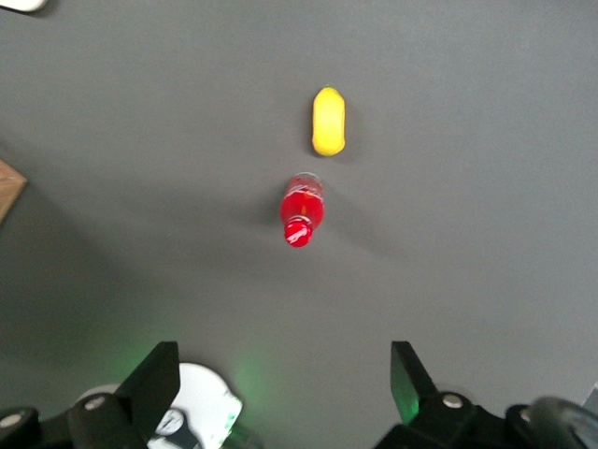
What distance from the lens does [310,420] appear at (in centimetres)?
66.2

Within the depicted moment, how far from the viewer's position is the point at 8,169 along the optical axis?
516mm

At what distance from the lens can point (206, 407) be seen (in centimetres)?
58.9

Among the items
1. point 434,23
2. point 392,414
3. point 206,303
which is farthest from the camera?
point 392,414

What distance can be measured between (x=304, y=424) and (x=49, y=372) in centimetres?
47.1

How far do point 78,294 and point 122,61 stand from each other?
0.374m

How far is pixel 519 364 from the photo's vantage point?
2.009 ft

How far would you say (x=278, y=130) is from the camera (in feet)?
1.630

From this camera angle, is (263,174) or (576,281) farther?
(576,281)

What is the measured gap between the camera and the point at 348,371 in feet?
2.049

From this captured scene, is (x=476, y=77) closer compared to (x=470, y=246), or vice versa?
(x=476, y=77)

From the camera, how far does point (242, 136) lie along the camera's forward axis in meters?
0.500

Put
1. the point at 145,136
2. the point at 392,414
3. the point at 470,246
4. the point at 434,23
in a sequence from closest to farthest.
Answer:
1. the point at 434,23
2. the point at 145,136
3. the point at 470,246
4. the point at 392,414

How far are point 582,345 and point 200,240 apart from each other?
0.652m

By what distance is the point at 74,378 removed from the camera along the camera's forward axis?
25.37 inches

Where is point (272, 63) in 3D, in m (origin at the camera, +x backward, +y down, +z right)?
(-0.469, -0.211, -0.041)

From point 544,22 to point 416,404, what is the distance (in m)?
0.531

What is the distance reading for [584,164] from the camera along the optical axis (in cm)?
50.2

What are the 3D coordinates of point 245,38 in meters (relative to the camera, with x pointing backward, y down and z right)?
(-0.460, -0.239, -0.075)

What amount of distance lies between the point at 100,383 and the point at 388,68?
0.708 m

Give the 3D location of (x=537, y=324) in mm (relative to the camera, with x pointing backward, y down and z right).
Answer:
(-586, 163, 385)

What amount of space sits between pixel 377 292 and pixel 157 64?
0.458 meters

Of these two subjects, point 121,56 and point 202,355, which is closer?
point 121,56
